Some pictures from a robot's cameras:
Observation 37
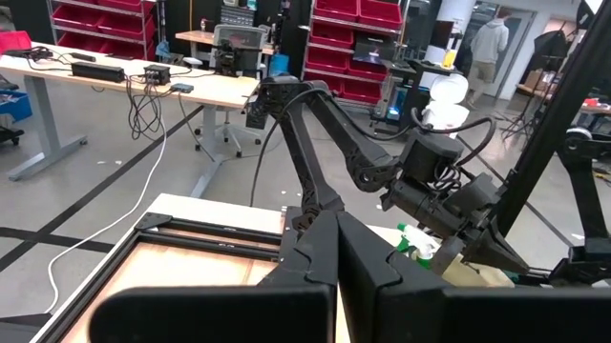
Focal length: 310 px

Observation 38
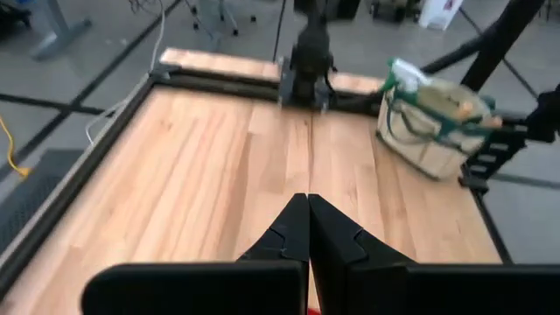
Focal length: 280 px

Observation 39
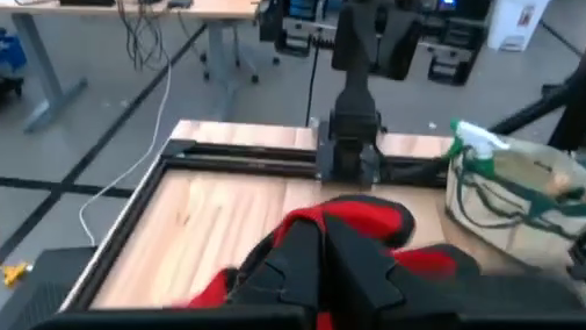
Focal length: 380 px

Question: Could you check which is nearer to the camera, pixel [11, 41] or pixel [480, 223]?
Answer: Closer: pixel [480, 223]

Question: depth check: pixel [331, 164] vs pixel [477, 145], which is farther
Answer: Probably pixel [331, 164].

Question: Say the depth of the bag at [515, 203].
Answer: 0.53 m from the camera.

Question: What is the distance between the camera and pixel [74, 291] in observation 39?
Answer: About 0.53 m.

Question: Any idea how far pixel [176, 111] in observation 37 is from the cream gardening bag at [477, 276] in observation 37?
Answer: It comes to 3.61 m.

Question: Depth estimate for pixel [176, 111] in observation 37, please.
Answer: Maybe 3.54 m.

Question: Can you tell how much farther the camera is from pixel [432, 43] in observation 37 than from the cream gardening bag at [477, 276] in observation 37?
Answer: 3.00 m, approximately.

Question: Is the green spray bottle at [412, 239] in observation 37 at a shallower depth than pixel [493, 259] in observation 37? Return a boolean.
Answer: false

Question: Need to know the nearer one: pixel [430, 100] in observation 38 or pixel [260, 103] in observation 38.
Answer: Pixel [430, 100] in observation 38 is closer.

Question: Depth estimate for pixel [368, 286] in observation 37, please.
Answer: Maybe 0.06 m.

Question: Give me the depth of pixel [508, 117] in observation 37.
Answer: It's roughly 4.99 m from the lens.

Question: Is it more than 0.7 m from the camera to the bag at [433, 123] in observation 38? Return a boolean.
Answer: false

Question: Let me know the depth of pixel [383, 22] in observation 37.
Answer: Roughly 3.90 m.

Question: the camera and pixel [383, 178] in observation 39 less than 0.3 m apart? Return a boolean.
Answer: false

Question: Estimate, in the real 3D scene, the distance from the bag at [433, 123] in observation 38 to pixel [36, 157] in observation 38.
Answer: The distance is about 1.91 m.

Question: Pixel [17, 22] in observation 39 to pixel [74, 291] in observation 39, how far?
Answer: It comes to 2.39 m.

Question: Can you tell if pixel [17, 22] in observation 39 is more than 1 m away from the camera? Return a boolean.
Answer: true

